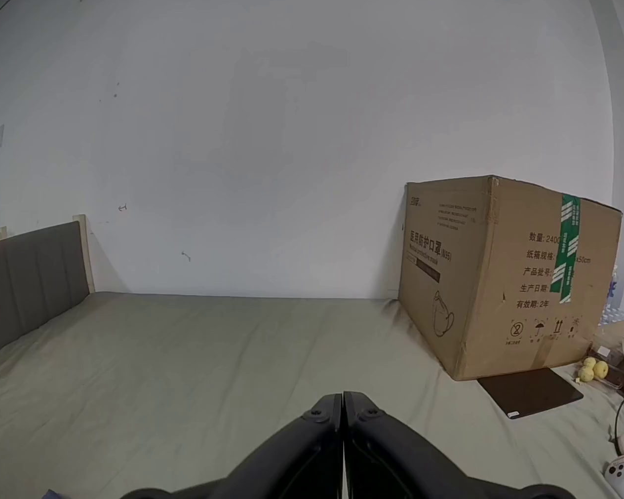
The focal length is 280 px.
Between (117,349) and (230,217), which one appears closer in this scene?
(117,349)

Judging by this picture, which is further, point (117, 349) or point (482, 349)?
point (117, 349)

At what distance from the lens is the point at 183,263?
116.6 cm

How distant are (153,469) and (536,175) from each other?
173.3 cm

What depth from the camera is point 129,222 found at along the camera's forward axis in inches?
44.58

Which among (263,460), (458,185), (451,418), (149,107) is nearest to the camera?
(263,460)

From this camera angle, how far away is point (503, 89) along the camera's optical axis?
98.8cm

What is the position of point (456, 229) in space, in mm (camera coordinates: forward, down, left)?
(655, -56, -368)

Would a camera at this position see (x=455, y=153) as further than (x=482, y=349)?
Yes

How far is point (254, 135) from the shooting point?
1.065m

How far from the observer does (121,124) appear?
3.433 ft

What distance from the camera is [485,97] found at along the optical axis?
100.2 cm

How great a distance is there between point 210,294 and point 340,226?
25.34 inches

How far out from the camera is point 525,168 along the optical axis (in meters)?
1.059

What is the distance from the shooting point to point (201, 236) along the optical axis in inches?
44.95

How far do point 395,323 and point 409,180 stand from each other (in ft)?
1.911

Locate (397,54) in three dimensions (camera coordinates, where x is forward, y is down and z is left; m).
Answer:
(0.984, -0.846, -0.333)

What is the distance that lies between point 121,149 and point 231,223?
0.663 meters

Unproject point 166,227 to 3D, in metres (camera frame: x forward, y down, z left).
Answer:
(1.137, -0.106, 0.641)

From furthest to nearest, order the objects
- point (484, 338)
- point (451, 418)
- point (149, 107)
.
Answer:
point (149, 107) > point (484, 338) > point (451, 418)

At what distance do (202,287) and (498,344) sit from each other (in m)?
1.136

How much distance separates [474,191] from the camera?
561 mm

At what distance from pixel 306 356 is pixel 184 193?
838 mm
